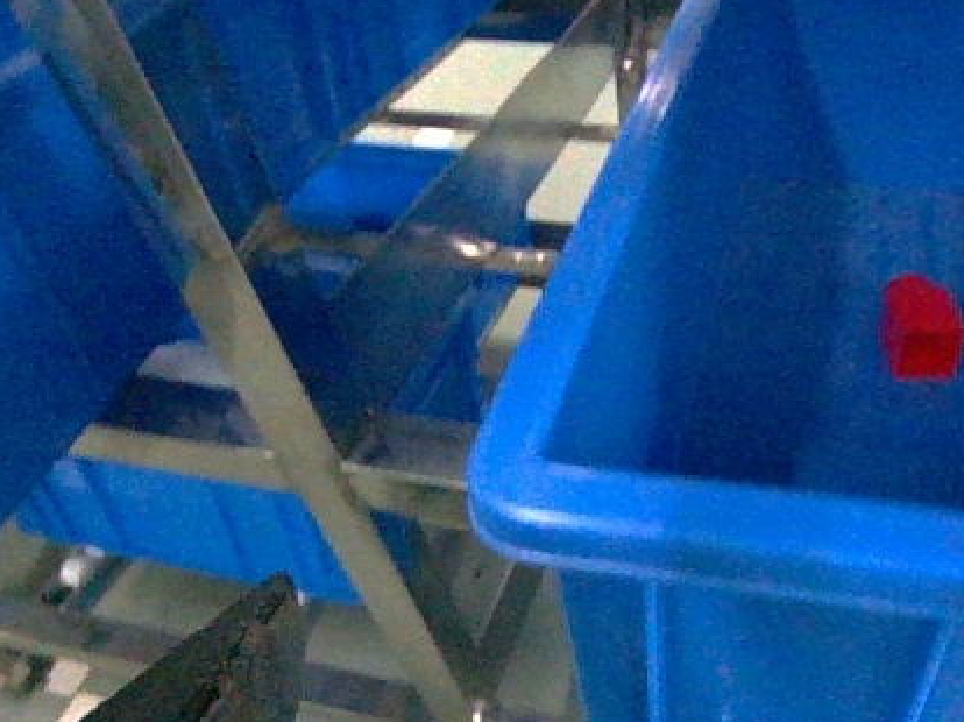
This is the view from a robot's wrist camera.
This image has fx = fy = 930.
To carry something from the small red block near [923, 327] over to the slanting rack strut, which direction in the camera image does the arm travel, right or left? left
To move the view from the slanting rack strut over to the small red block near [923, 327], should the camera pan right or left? right
